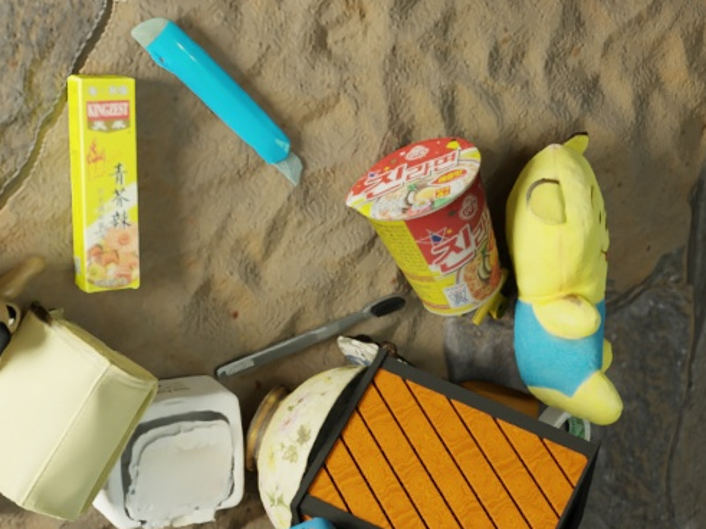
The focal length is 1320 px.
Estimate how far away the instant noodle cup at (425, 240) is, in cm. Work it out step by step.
Edge pixels: (385, 156), (495, 302)
Actual size across the view ~ 14.0 cm
Apparent size = sqrt((495 - 385)**2 + (302 - 156)**2) = 183 px
Depth = focal length * actual size / apparent size = 1320 * 14.0 / 183 = 101.0 cm
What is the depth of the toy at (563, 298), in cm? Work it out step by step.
Edge pixels: (572, 135), (597, 425)
Actual size across the view ~ 23.2 cm
Apparent size = sqrt((597 - 572)**2 + (425 - 135)**2) = 291 px
Depth = focal length * actual size / apparent size = 1320 * 23.2 / 291 = 105.2 cm
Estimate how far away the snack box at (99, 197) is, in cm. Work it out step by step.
Edge pixels: (101, 75), (105, 291)
Actual size across the view ~ 15.0 cm
Apparent size = sqrt((105 - 101)**2 + (291 - 75)**2) = 216 px
Depth = focal length * actual size / apparent size = 1320 * 15.0 / 216 = 91.7 cm
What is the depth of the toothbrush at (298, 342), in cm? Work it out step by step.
Edge pixels: (215, 377), (406, 298)
Actual size across the view ~ 16.1 cm
Apparent size = sqrt((406 - 215)**2 + (377 - 298)**2) = 207 px
Depth = focal length * actual size / apparent size = 1320 * 16.1 / 207 = 102.7 cm
